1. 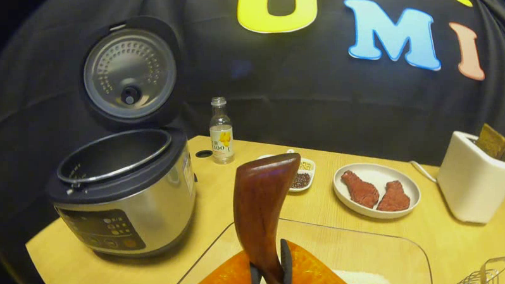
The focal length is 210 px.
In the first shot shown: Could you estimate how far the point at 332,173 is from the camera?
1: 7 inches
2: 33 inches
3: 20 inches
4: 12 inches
3
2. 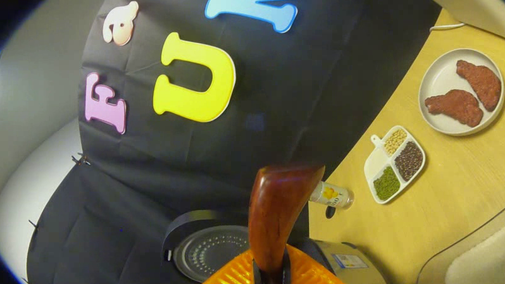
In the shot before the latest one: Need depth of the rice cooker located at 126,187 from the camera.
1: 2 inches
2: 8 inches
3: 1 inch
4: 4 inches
2
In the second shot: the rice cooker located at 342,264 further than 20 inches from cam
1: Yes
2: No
2
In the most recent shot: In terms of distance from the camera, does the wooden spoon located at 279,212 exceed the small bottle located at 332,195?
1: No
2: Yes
1
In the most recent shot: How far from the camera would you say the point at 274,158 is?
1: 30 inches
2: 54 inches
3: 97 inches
1
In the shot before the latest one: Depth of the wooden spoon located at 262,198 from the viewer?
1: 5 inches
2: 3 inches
2
